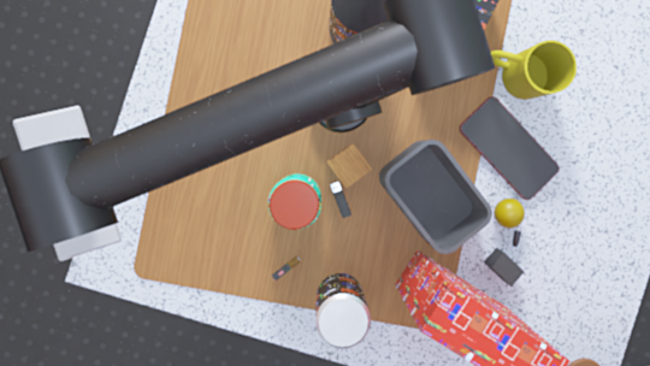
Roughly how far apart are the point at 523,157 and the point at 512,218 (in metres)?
0.09

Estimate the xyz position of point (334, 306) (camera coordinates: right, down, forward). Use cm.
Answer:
(1.1, 14.7, 67.8)

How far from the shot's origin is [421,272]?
2.337 ft

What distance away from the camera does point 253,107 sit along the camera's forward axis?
39.8 cm

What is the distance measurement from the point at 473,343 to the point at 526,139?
0.33 meters

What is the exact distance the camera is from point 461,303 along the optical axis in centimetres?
59.3

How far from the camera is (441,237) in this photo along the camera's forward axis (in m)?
0.79

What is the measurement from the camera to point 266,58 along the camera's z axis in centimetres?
77.9

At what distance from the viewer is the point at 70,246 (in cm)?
57.3

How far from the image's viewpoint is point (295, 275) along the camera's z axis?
2.620 feet

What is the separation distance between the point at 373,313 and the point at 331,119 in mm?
326

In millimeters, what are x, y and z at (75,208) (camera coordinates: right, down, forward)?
(-179, 18, 418)

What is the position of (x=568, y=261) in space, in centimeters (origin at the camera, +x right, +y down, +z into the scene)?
(35.6, 11.5, 80.4)

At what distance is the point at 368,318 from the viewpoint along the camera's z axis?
68.1 cm

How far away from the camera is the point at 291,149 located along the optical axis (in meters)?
0.79
